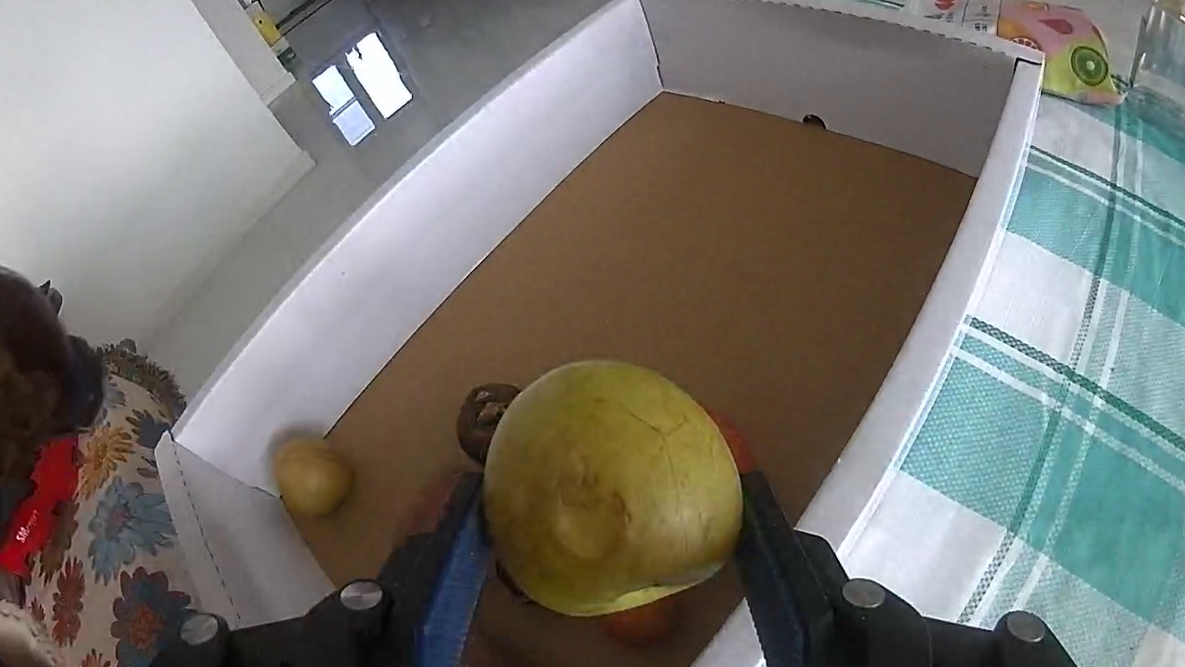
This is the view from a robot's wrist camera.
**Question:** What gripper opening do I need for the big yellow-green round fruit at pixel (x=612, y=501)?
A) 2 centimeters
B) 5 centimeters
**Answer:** B)

